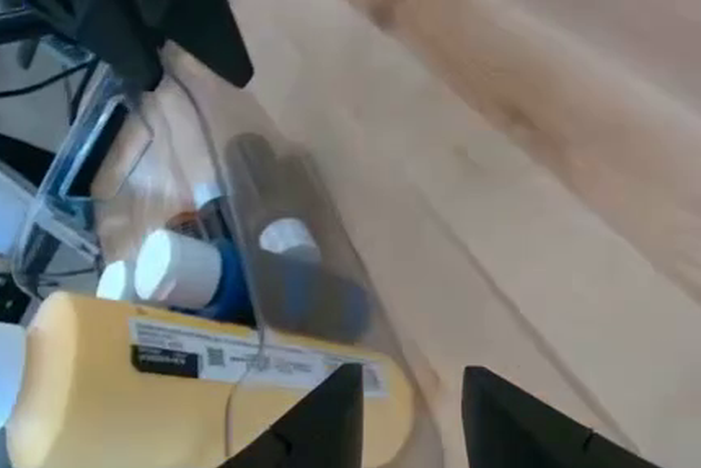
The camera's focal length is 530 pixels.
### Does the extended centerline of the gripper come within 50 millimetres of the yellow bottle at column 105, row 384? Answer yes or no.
no

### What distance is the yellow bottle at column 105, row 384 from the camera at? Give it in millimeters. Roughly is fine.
131

